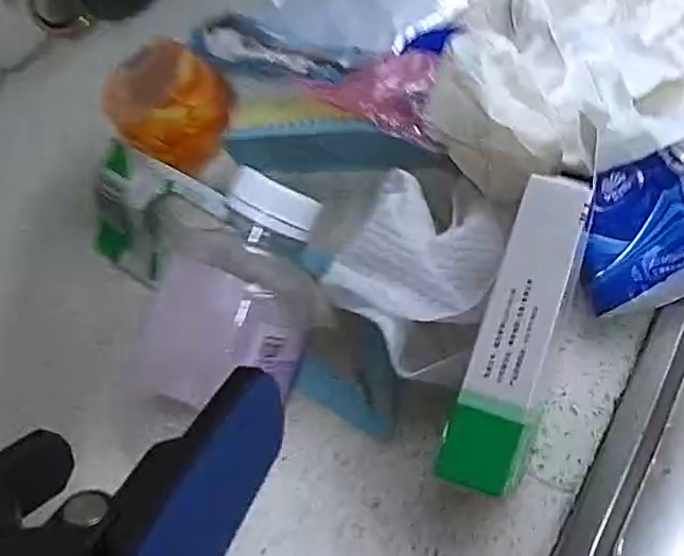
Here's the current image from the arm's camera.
**I'd like to know the distance between the surface at [637, 450] and the surface at [79, 409]. (in meters) A rough figure will do.**
0.29

**please estimate depth for the surface at [79, 409]
(in meters) A rough figure will do.**
0.35

**When you look at this picture and think about how far things are from the camera, which would you say is nearer, the surface at [637, 450] or the surface at [580, 3]?**
surface at [637, 450]

**What is the depth value of the surface at [502, 232]? (in meters) A rough figure will do.**
0.25

**At what distance from the camera does the surface at [114, 135] appear? (in meters) A rough figure will do.**
0.40

